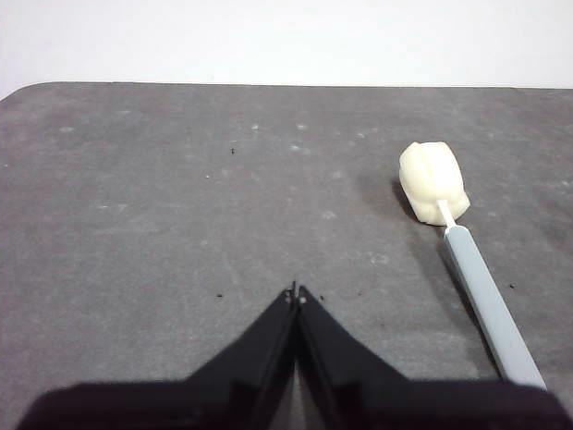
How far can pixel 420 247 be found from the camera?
0.354 meters

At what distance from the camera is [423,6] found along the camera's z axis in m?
0.676

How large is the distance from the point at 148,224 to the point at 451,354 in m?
0.261

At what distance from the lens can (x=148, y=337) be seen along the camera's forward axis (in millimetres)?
266

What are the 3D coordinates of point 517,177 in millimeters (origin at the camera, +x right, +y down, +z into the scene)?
(262, -43, 473)

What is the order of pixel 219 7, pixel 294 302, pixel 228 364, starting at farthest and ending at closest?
pixel 219 7 → pixel 294 302 → pixel 228 364

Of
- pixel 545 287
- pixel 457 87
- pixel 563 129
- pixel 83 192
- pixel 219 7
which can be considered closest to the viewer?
pixel 545 287

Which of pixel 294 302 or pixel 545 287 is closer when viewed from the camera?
pixel 294 302

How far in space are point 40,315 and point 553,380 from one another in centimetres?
32.1

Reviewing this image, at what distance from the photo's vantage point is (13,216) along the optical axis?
0.374m

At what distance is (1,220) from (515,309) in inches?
16.45

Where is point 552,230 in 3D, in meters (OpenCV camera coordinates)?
(0.244, 0.014, 0.382)

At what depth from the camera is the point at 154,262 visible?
32.7 cm

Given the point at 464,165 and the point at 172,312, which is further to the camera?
the point at 464,165

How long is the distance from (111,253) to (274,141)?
0.268m

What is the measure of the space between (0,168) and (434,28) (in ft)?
2.148

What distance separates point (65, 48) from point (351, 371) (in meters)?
0.750

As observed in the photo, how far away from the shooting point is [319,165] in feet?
1.580

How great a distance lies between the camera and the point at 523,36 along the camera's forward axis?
71.4cm

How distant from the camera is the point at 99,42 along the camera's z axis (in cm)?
66.9

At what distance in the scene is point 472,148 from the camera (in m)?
0.536

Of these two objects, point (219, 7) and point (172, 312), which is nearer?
point (172, 312)

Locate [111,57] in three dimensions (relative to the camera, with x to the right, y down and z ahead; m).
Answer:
(-0.281, -0.252, 0.683)
